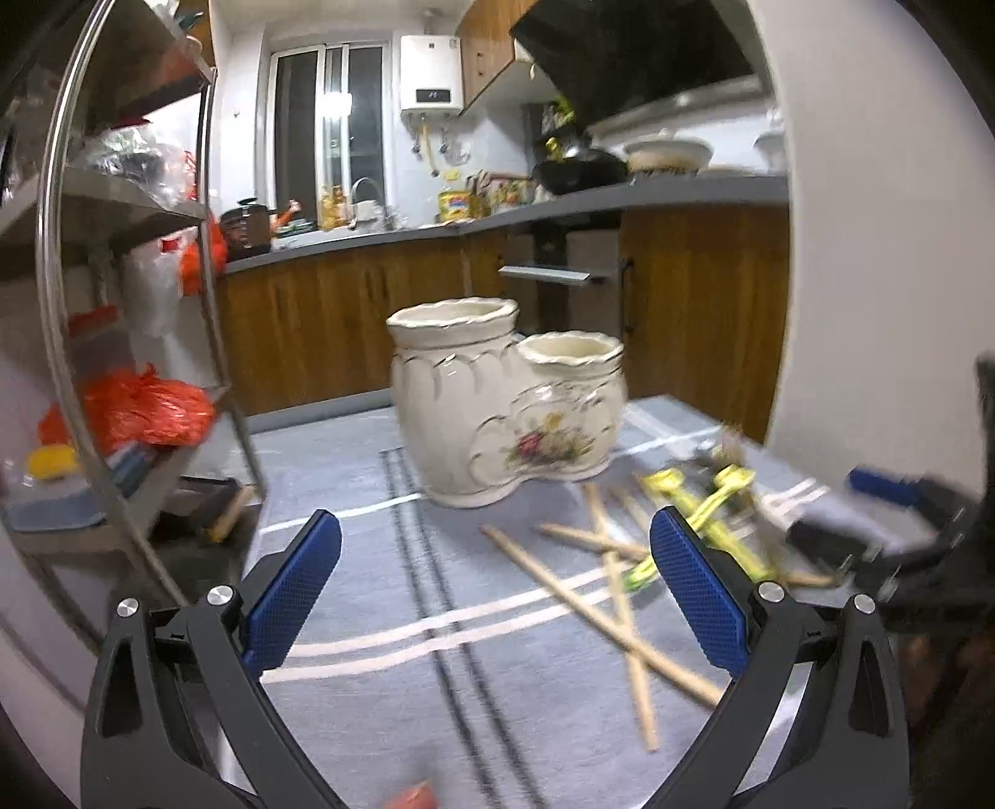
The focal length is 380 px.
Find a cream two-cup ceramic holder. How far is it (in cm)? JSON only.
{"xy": [507, 405], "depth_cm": 23.8}
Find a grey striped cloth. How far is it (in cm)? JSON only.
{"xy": [374, 561], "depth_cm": 21.9}
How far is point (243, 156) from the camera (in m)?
1.36
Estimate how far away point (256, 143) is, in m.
1.40
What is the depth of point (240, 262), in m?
1.25
